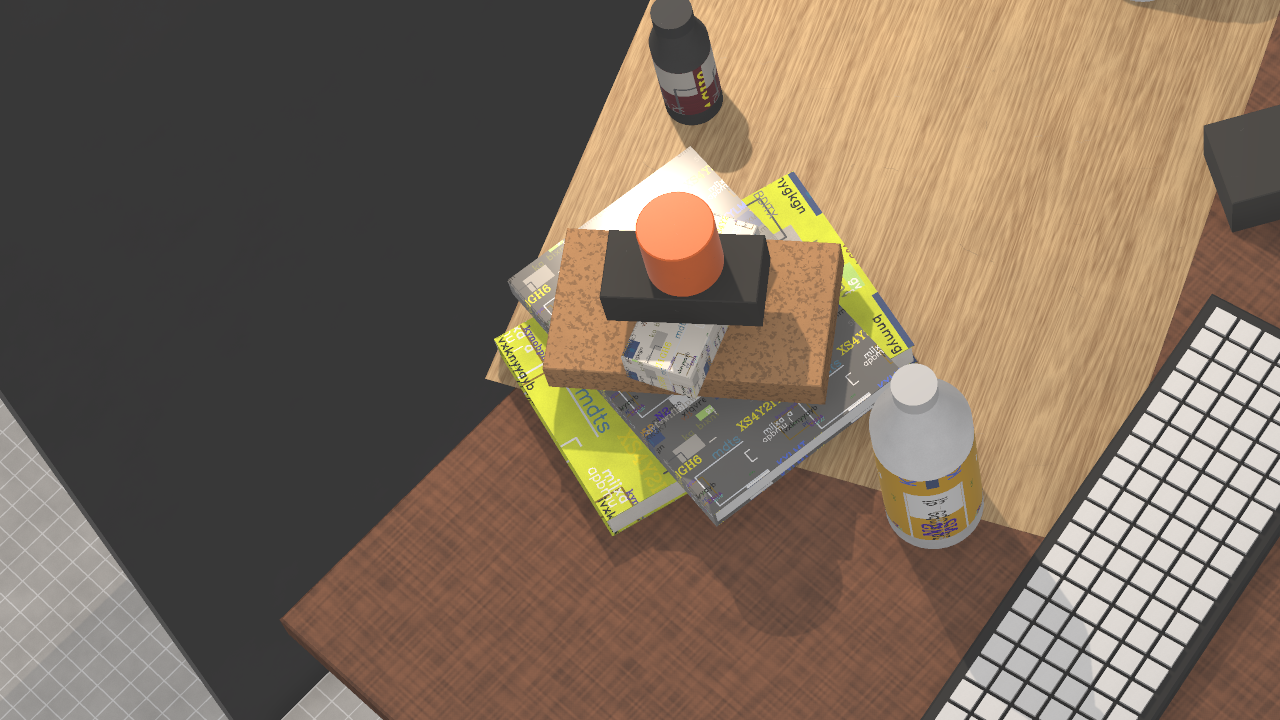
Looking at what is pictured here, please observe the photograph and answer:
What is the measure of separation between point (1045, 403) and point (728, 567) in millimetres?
247

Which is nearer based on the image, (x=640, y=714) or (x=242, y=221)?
(x=640, y=714)

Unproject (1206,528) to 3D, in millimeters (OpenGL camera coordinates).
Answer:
(378, -112, -2247)

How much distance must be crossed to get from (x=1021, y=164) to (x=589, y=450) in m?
0.378

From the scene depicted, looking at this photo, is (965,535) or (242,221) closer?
(965,535)

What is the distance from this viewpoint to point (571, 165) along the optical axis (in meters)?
2.925

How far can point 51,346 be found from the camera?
249.8 centimetres

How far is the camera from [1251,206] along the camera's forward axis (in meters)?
2.336

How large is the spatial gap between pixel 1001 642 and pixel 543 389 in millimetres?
372

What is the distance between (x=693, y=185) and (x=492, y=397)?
28.45 inches

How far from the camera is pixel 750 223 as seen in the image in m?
2.302

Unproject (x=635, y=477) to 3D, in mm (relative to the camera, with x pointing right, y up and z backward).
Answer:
(-3, -81, -2317)

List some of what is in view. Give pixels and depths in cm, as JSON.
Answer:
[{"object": "bottle", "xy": [684, 63], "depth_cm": 239.6}, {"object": "cylinder", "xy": [680, 244], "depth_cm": 220.4}]

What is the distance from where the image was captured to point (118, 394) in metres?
2.606

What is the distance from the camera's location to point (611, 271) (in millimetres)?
2260

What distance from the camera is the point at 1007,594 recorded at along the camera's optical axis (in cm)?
225.1

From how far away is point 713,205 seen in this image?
238.3 centimetres

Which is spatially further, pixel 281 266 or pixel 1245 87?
pixel 281 266
